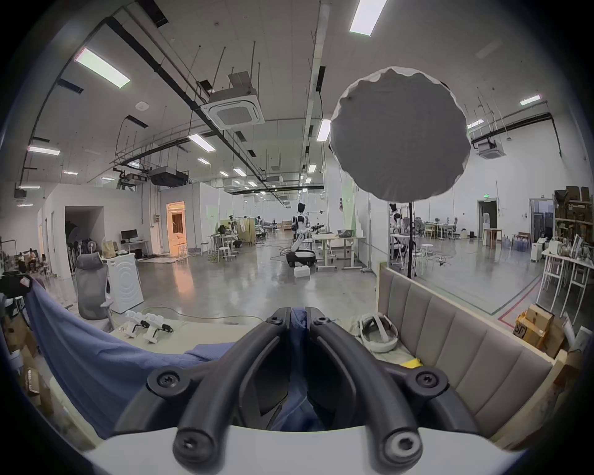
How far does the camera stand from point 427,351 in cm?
52.8

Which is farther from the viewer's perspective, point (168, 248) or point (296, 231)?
point (168, 248)

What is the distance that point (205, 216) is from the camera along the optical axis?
6.776 metres

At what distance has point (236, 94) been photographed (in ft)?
7.337

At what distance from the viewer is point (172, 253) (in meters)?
6.285

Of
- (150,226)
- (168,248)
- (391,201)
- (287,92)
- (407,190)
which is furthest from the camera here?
(168,248)

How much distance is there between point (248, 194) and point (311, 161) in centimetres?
304.9

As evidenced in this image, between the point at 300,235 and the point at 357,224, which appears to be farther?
the point at 300,235

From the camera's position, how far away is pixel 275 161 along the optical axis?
25.629 ft

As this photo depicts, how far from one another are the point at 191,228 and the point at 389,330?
7654mm

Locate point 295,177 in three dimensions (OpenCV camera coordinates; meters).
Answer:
(-0.089, -2.800, 7.820)

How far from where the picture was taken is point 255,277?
12.074ft

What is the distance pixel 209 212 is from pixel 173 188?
81.36 inches

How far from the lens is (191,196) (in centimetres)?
645.4

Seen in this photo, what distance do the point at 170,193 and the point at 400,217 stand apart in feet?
28.904

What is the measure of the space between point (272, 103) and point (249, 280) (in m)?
5.616

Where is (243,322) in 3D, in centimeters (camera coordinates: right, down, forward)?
(-66.0, 103.4, 193.6)

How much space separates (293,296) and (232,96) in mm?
3520

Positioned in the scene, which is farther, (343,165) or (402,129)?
(343,165)

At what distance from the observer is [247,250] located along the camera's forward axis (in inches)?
261.71

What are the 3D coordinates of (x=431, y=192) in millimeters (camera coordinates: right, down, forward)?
(819, -279, 846)

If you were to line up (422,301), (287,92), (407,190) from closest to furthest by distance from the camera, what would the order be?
(422,301)
(407,190)
(287,92)

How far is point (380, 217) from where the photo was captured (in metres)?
2.802
